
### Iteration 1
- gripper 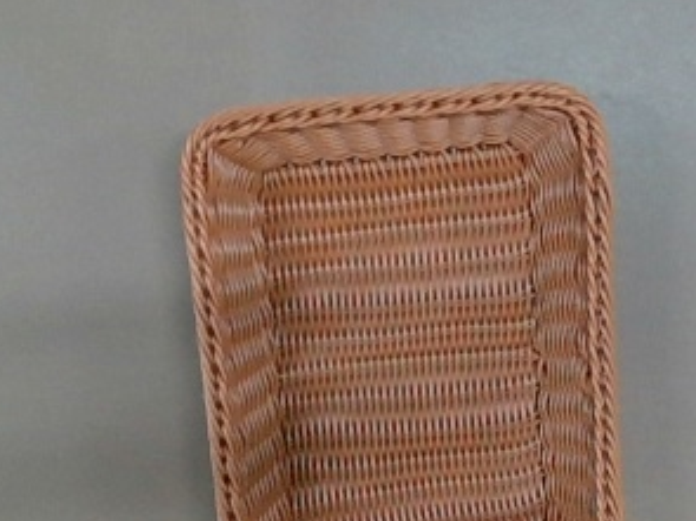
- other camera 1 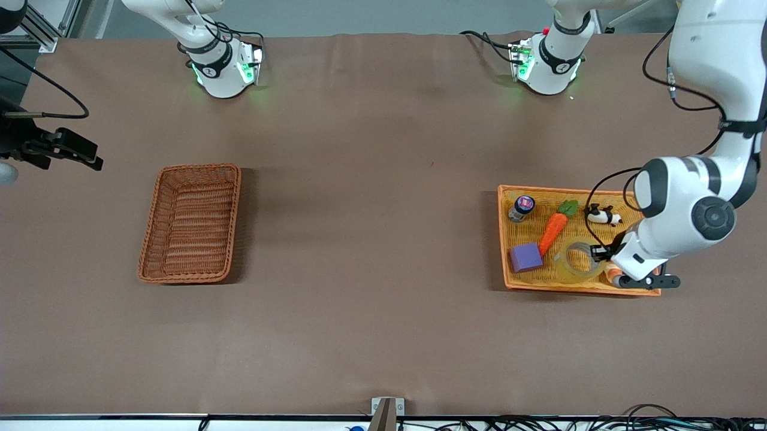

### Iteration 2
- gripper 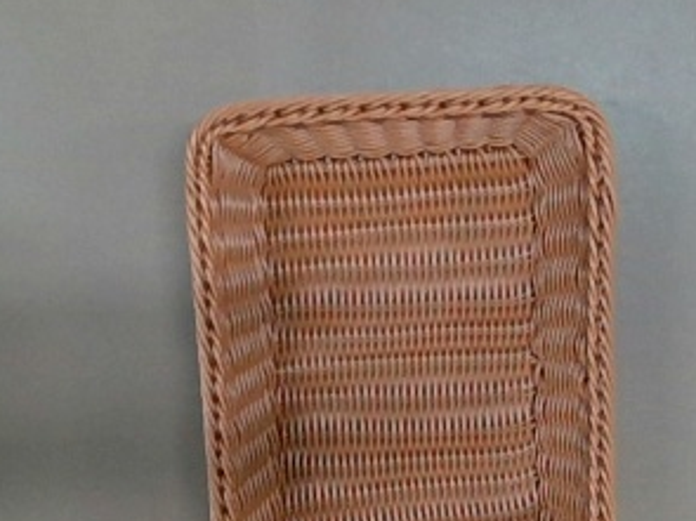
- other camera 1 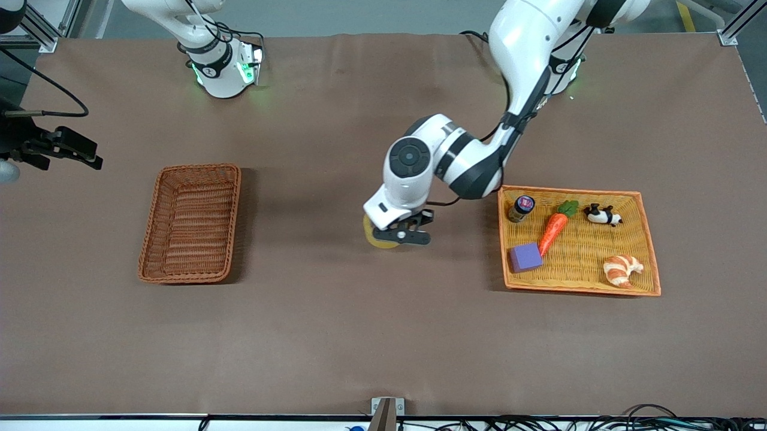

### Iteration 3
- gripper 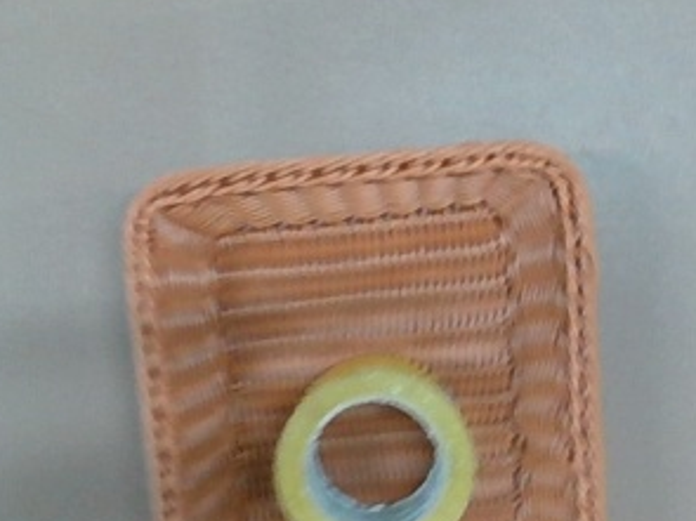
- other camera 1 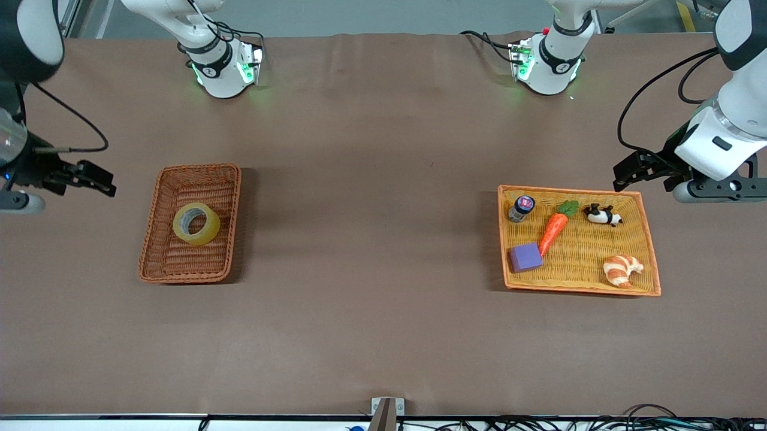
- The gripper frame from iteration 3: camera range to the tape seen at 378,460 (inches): 21.5
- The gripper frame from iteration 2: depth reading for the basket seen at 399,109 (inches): 20.9
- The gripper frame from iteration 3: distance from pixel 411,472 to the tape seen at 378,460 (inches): 0.8
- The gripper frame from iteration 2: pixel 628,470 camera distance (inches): 23.2
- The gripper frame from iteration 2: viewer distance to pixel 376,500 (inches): 23.8
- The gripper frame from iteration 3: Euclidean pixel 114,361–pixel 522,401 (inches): 9.7
